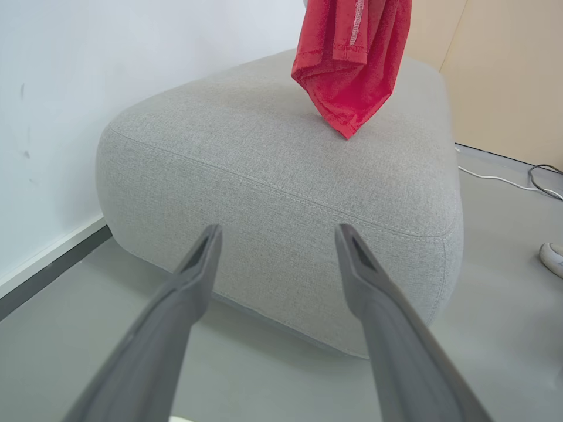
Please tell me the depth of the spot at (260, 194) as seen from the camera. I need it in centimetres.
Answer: 35 centimetres
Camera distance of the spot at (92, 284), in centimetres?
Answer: 54 centimetres
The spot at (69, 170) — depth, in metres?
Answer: 0.51 metres
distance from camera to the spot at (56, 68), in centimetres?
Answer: 44 centimetres
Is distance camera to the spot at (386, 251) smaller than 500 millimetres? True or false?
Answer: true
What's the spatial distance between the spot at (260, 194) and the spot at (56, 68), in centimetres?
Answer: 40 centimetres
